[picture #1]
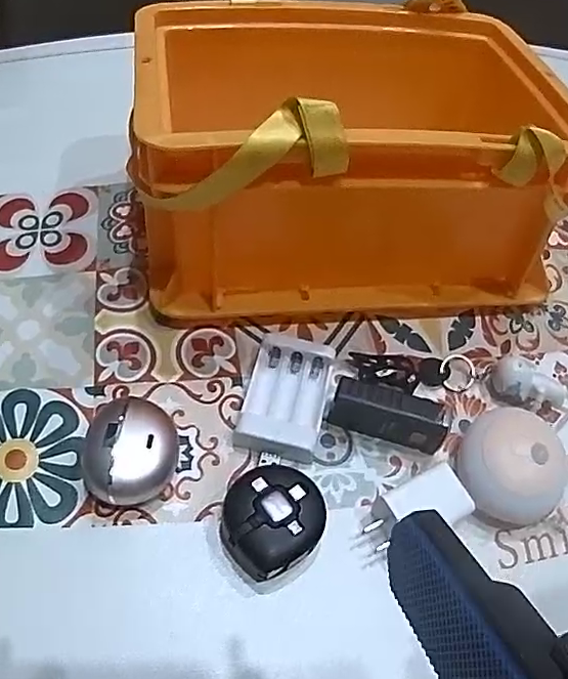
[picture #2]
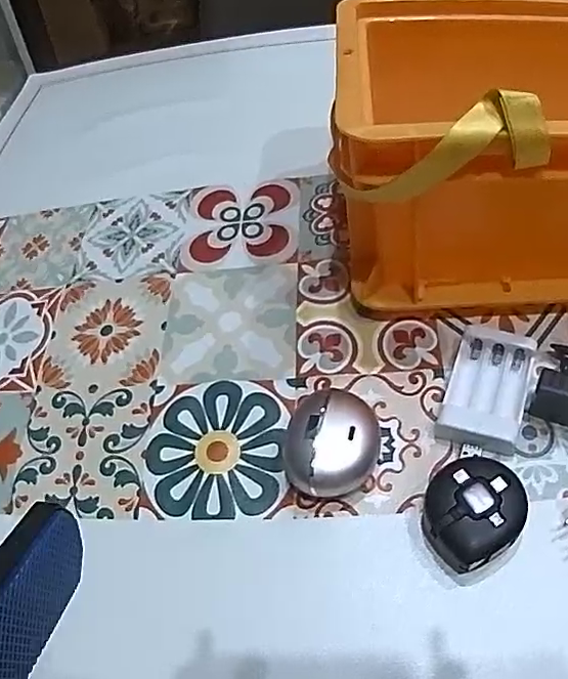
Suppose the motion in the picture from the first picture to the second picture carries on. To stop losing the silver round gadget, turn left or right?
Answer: Right.
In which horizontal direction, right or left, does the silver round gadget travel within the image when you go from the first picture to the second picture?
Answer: Right.
